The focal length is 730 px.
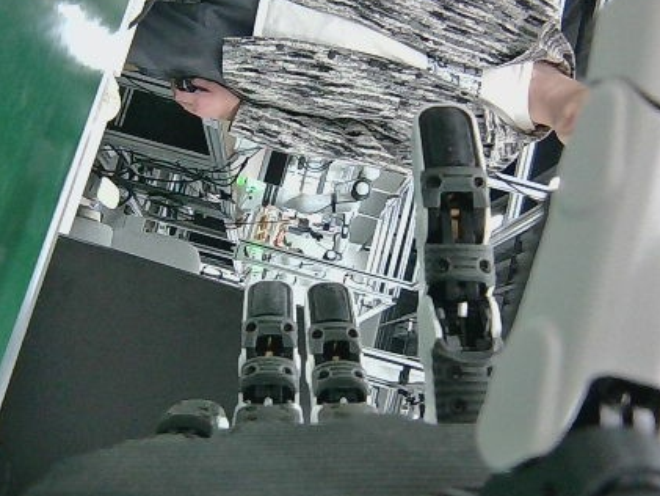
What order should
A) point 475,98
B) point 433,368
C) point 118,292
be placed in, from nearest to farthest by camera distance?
point 433,368 → point 118,292 → point 475,98

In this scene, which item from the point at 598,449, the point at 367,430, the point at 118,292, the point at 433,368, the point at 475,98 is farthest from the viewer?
the point at 475,98

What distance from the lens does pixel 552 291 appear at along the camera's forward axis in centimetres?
9.2

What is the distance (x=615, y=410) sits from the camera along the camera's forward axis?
8.9 centimetres

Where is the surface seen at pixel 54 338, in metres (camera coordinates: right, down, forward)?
(-0.218, 0.071, 0.565)

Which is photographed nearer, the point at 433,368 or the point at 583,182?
the point at 583,182

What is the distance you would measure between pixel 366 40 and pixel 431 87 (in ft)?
0.560

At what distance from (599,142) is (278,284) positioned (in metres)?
0.163

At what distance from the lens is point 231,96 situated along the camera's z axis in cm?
155.3

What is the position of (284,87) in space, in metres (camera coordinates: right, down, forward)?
(-0.096, -0.338, 1.520)

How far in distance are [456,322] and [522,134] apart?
1.394 meters

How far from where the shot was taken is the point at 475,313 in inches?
7.98

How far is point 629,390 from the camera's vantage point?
0.289 feet

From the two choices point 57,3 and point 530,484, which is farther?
point 57,3

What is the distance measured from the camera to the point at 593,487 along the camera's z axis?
8.1 centimetres

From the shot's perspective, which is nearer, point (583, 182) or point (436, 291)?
point (583, 182)

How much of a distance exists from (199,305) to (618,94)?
477mm

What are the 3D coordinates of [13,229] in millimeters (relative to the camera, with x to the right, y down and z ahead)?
(-97, -6, 218)

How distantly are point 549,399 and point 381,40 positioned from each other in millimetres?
1437

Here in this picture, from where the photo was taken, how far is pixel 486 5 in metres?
1.447

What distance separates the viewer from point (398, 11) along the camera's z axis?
142.7 cm

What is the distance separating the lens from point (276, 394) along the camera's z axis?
0.215 m

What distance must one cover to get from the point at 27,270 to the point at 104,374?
13.75 inches
